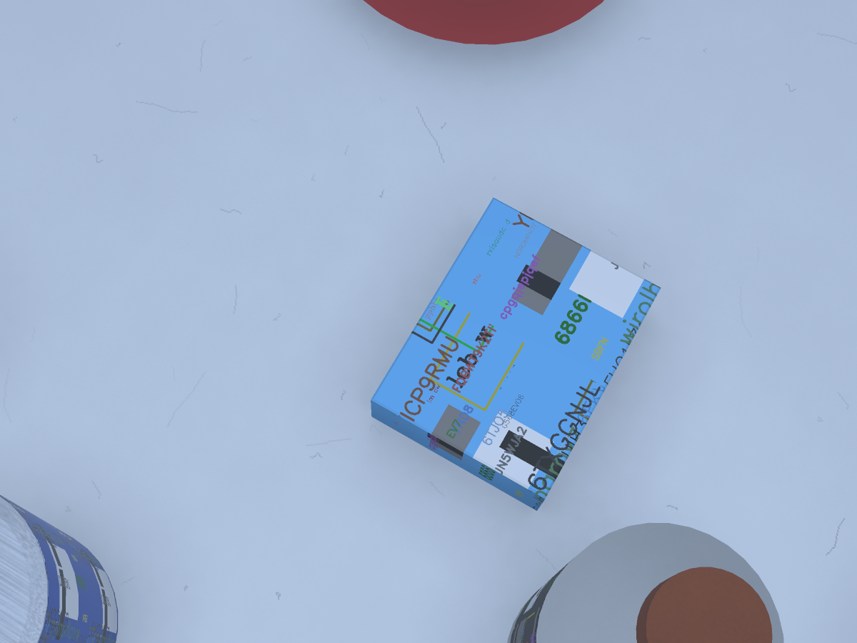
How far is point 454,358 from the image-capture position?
47.5 centimetres

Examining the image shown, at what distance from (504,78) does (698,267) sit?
113 millimetres

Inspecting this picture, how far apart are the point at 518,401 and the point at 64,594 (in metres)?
0.17

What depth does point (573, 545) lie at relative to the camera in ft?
1.59

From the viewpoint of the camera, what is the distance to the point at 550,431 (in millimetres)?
468

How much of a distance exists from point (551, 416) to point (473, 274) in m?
0.06

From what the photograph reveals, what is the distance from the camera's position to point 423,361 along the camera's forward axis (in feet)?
1.56

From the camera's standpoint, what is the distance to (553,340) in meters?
0.48

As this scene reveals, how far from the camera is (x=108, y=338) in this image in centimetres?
50.3

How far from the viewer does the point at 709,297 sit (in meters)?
0.52

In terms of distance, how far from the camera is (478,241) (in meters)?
0.49

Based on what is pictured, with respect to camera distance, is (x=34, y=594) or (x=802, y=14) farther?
(x=802, y=14)

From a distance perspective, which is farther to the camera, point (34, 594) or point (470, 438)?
point (470, 438)

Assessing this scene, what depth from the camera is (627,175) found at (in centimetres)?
53.0

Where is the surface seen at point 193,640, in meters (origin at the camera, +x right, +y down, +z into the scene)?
(-0.085, 0.116, 0.471)

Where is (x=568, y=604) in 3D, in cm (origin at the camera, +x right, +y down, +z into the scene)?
(3.8, 7.7, 35.2)

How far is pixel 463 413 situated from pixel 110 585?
14.2cm

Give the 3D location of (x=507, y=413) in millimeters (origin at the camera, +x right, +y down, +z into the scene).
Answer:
(29, 33, 470)

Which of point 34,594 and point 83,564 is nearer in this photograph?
point 34,594

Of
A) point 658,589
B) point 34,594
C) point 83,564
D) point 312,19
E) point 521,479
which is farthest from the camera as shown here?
point 312,19

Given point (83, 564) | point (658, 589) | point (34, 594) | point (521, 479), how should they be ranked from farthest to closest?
1. point (521, 479)
2. point (83, 564)
3. point (34, 594)
4. point (658, 589)

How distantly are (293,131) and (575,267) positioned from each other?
0.433 feet

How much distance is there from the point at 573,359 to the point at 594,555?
12.9 cm
